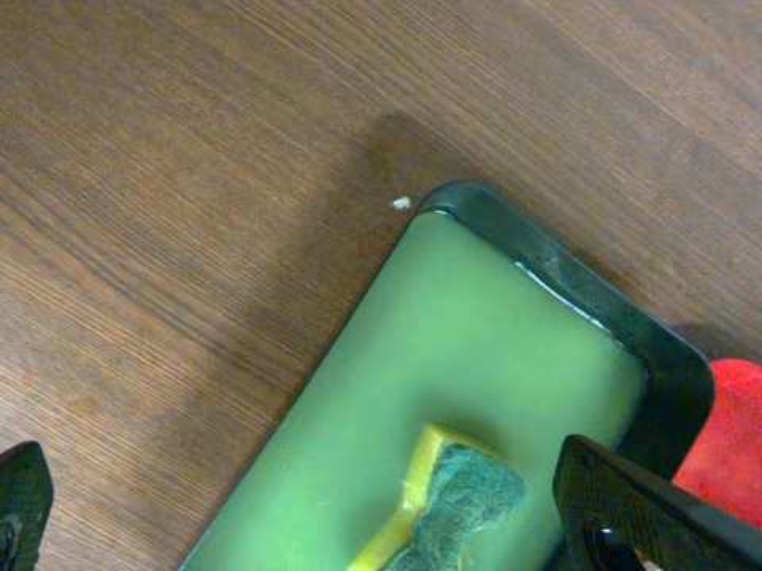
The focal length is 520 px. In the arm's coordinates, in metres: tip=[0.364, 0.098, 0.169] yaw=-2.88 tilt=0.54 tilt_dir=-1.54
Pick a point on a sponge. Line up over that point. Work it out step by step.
Sponge: at (465, 490)
Spot straight below the gripper: (258, 373)
Error right in the image ~ 0.102 m
Error up in the image ~ -0.056 m
Image right, in the arm's axes = (cos(yaw), sin(yaw)) = (cos(-2.88), sin(-2.88)) = (-0.966, -0.259)
Image up, in the arm's axes = (-sin(yaw), cos(yaw)) = (0.259, -0.966)
Move = error right * image right + error up * image up = 0.102 * (-0.966, -0.259) + (-0.056) * (0.259, -0.966) = (-0.113, 0.028) m
New position = tip + move = (0.364, 0.098) + (-0.113, 0.028) = (0.251, 0.126) m
Length of the move = sqrt((-0.113)**2 + 0.028**2) = 0.116 m
Already lined up (within 0.02 m)? 0.116 >= 0.02, so no
